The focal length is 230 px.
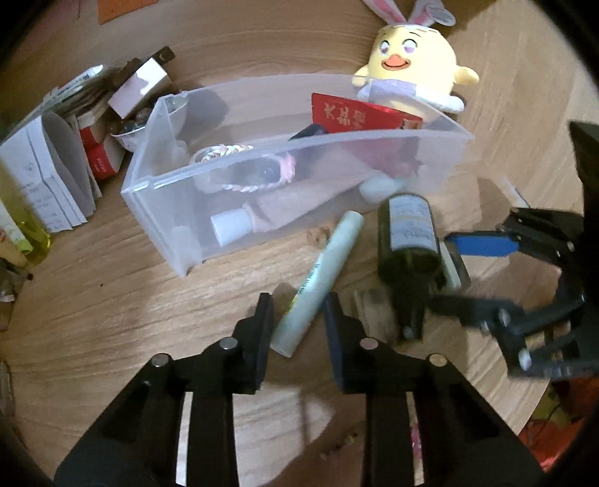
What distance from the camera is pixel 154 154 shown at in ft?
0.39

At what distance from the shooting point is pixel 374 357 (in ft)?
0.23

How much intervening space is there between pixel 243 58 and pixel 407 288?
350 millimetres

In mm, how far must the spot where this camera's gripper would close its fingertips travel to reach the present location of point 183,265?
78

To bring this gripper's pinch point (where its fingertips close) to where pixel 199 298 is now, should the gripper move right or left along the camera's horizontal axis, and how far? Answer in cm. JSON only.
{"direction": "left", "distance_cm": 6.3}

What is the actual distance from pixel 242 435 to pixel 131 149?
29.3 cm

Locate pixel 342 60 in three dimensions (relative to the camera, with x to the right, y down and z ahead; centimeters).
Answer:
(7.5, -31.3, 30.1)

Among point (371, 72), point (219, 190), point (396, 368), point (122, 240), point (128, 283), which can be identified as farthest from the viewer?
point (371, 72)

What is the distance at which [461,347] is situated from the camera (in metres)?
0.11

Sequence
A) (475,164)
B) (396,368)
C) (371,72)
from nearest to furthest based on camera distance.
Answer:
(396,368)
(475,164)
(371,72)

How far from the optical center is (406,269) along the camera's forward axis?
117 millimetres

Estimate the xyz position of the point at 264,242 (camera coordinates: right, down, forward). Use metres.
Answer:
(-0.025, 0.001, 0.161)

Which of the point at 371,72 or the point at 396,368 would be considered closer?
the point at 396,368

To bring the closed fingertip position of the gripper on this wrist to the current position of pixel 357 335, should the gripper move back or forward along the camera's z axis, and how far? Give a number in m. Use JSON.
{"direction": "back", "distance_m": 0.046}

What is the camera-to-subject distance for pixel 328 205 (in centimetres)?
15.5

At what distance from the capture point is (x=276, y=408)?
9.7cm

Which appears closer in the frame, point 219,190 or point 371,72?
point 219,190

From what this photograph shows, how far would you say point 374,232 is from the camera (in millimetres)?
170

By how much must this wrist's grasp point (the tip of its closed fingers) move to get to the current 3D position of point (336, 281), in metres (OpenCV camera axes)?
(0.024, -0.010, 0.014)

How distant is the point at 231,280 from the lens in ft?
0.47

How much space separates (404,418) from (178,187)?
12.0 centimetres

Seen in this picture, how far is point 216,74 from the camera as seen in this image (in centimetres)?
25.1

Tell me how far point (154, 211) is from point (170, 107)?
154 mm

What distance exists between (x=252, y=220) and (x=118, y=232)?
139 mm

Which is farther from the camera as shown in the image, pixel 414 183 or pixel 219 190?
pixel 414 183

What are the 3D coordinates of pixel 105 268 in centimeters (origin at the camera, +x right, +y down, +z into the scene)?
(-16.1, 2.1, 14.0)

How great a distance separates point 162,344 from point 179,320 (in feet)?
0.06
